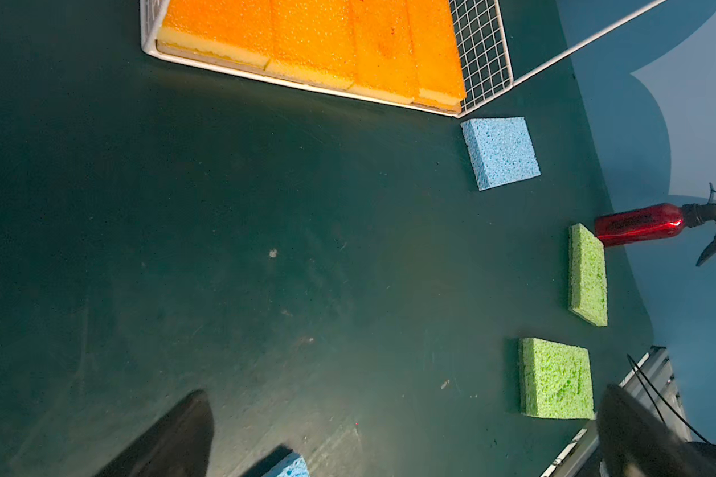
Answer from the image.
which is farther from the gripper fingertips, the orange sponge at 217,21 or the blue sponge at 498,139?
blue sponge
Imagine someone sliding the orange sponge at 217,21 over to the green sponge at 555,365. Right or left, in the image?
right
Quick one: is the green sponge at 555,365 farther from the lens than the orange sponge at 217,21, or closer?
farther
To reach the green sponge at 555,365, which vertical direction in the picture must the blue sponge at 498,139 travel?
down
